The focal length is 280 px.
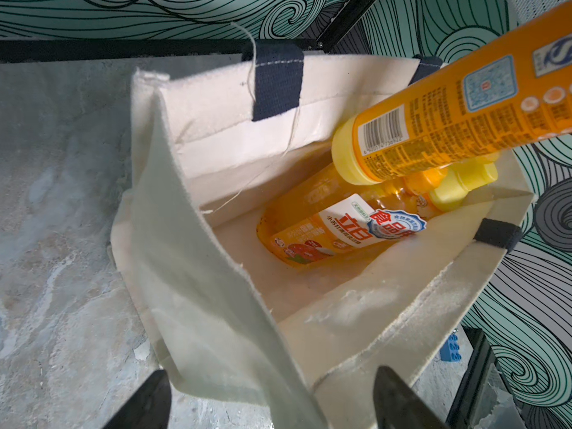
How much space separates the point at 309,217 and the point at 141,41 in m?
0.339

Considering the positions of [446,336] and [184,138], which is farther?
[446,336]

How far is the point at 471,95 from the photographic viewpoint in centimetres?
14.8

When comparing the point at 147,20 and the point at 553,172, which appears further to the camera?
the point at 553,172

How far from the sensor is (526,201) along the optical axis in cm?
28.2

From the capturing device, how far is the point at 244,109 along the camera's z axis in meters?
0.146

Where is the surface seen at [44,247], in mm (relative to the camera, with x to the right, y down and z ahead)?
(-227, 29, 249)

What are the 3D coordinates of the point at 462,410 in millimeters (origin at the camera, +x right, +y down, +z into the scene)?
(330, 345, 536)

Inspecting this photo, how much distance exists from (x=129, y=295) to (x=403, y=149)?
27.8cm

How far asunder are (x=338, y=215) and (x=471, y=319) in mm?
613

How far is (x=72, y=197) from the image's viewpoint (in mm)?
273

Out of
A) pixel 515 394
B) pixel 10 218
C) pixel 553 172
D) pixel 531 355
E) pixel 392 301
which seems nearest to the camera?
pixel 392 301

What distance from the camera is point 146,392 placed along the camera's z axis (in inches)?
3.06

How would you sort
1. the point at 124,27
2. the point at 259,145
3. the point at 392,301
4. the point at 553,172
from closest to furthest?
the point at 259,145, the point at 392,301, the point at 124,27, the point at 553,172

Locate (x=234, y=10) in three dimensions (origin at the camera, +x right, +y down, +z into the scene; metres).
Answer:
(-0.085, -0.310, 0.453)

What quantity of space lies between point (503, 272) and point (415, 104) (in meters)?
0.609

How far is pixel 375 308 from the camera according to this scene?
191 mm

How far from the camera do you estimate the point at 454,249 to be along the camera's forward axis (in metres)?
0.251

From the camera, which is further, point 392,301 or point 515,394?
point 515,394

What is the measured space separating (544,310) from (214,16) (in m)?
0.804

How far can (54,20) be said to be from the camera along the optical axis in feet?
1.015

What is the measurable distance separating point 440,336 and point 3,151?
0.395m

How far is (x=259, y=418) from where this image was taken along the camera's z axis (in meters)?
0.319
